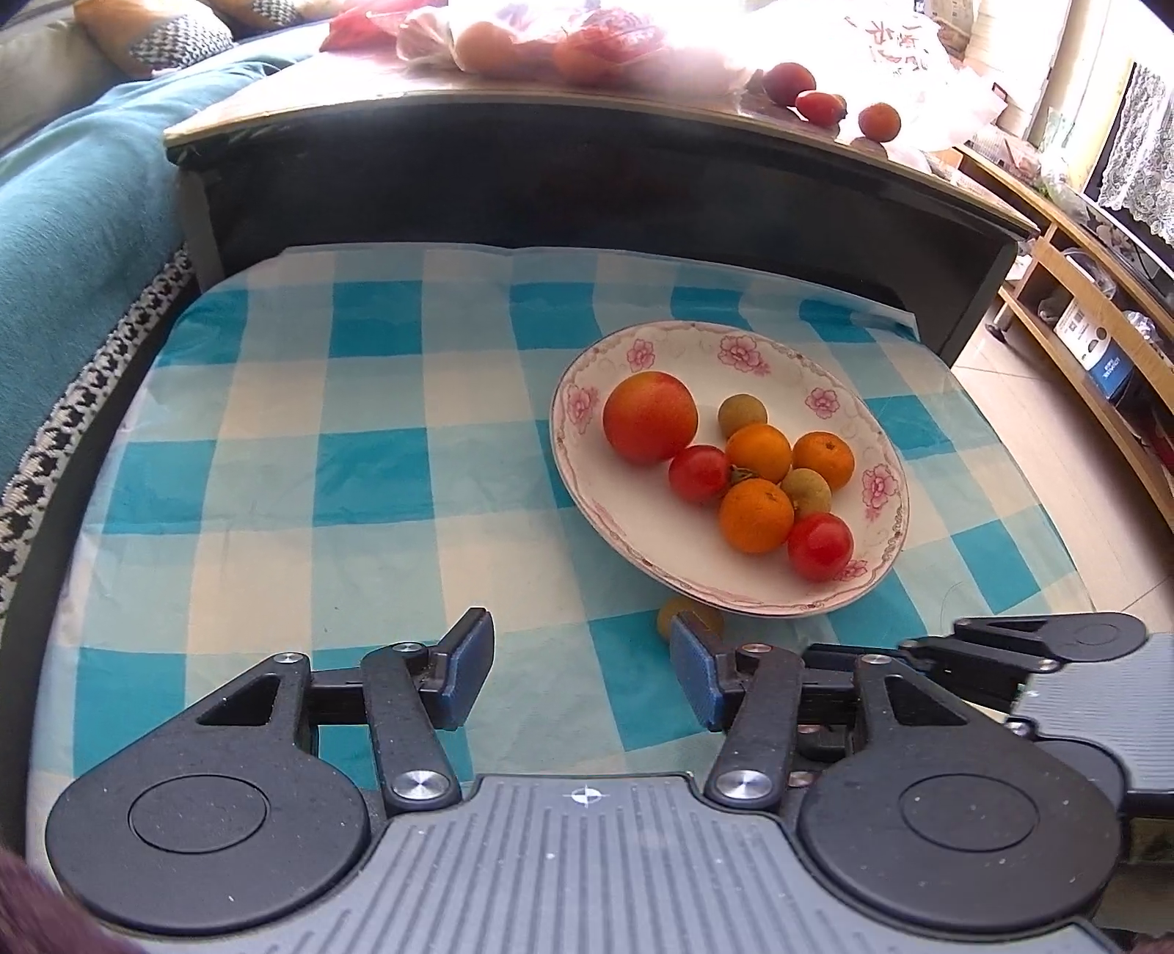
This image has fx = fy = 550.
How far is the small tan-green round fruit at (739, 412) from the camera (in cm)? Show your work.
Real span: about 2.5 cm
Opposite edges: (718, 422), (762, 403)
Apparent span = sqrt((762 - 718)^2 + (422 - 403)^2) = 48 px
Distance from the camera = focal length * real span / apparent span = 550 * 2.5 / 48 = 28.6 cm
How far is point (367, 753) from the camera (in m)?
0.170
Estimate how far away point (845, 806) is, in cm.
5.2
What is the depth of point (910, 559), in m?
0.261
